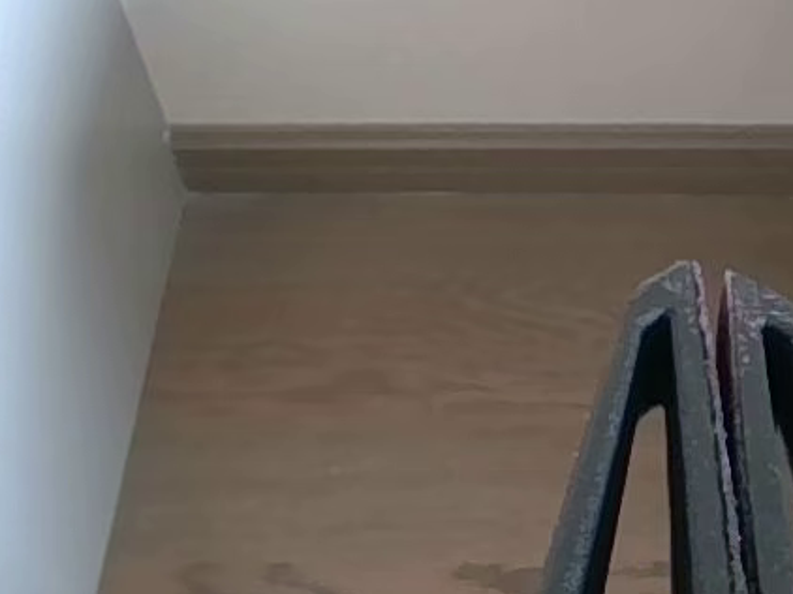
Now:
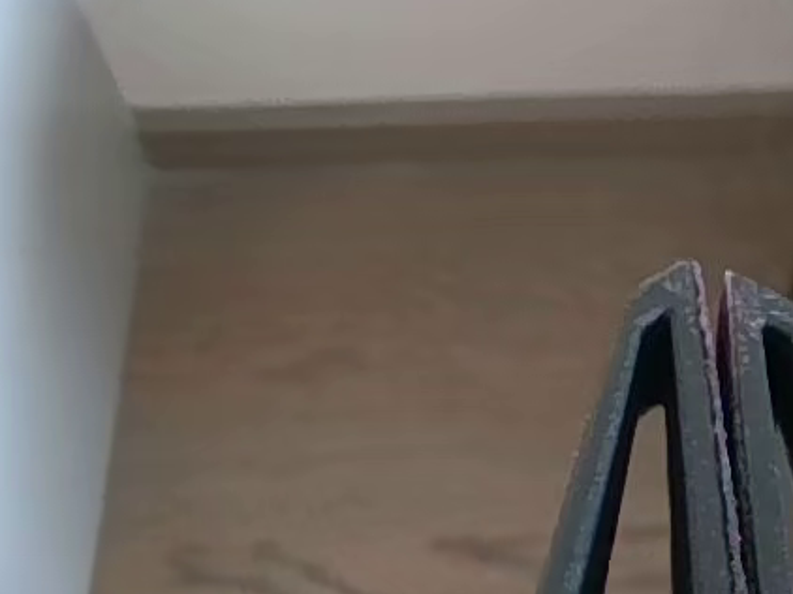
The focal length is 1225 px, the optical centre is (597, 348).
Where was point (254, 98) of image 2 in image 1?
[294, 118]
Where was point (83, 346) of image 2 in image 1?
[105, 352]
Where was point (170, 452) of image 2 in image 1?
[187, 468]
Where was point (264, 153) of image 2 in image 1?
[301, 177]
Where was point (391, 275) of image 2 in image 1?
[424, 300]
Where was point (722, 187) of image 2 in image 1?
[765, 224]
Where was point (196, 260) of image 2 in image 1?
[226, 280]
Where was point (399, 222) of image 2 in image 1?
[434, 249]
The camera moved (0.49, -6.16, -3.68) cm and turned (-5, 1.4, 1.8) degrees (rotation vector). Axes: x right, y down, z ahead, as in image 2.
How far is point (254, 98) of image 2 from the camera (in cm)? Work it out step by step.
Same point in image 1: (294, 118)
Lens distortion: small
With the camera's turn undone = (294, 118) rotated by (5, -1.4, -1.8) degrees = (247, 14)
Parallax in y = 14 - 98 = -84 px
Pixels from centre = 14 - 348 = -334 px
Depth = (focal length × move down - pixels from centre × move ahead) / parallax = (1225 × (-6.16) - (-334) × (-3.68)) / (-84) = (-7546 - 1229.12) / (-84) = -8775.12 / (-84) = 104.5 cm
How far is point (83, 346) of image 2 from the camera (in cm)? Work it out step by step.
Same point in image 1: (105, 352)
Lens distortion: small
With the camera's turn undone = (105, 352) rotated by (5, -1.4, -1.8) degrees = (67, 261)
Parallax in y = 261 - 346 = -85 px
Pixels from centre = 261 - 348 = -87 px
Depth = (focal length × move down - pixels from centre × move ahead) / parallax = (1225 × (-6.16) - (-87) × (-3.68)) / (-85) = (-7546 - 320.16) / (-85) = -7866.16 / (-85) = 92.5 cm
